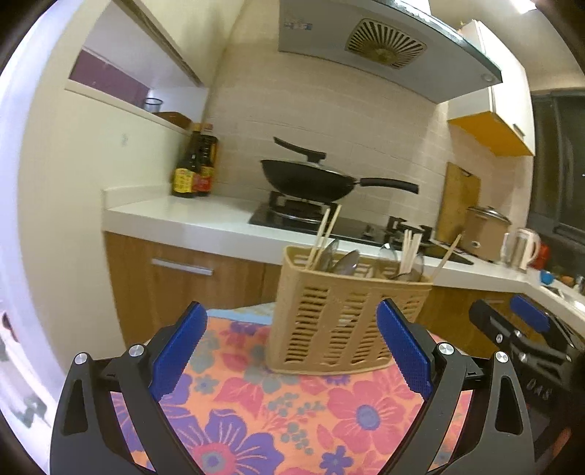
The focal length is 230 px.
[INFO] range to the spot at pixel (344, 394) (cm): 23
[INFO] the spot at pixel (156, 126) depth from viewpoint (cm): 53
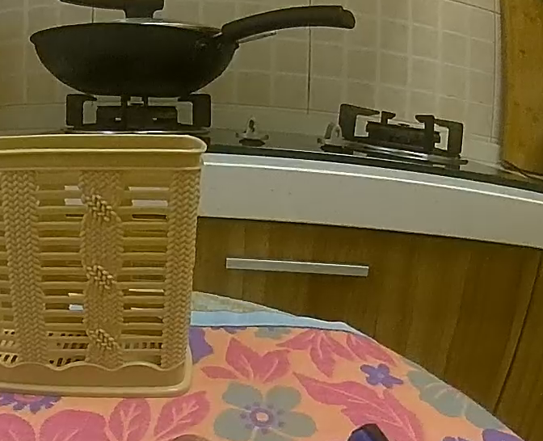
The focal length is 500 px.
[INFO] range to the spot at pixel (347, 109) (cm): 79
[INFO] the spot at pixel (514, 428) depth from viewpoint (cm): 60
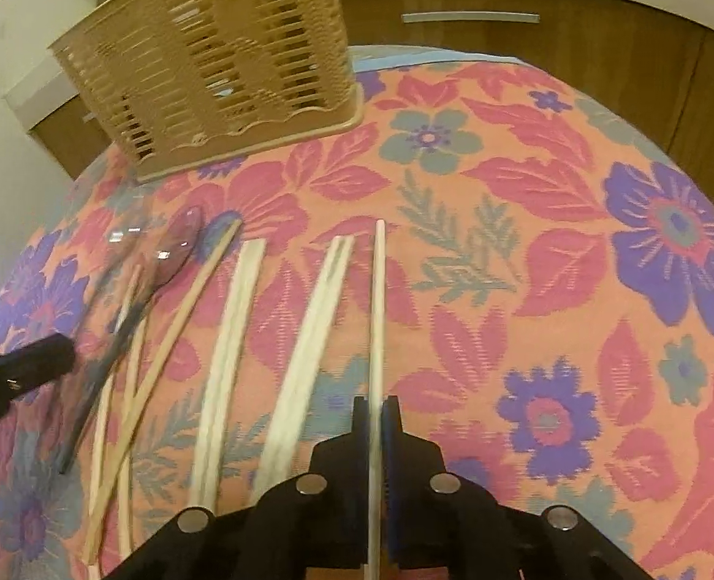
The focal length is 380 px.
[INFO] range to the spot at pixel (507, 318) (cm): 14
[INFO] the spot at pixel (565, 481) depth from viewpoint (cm): 11
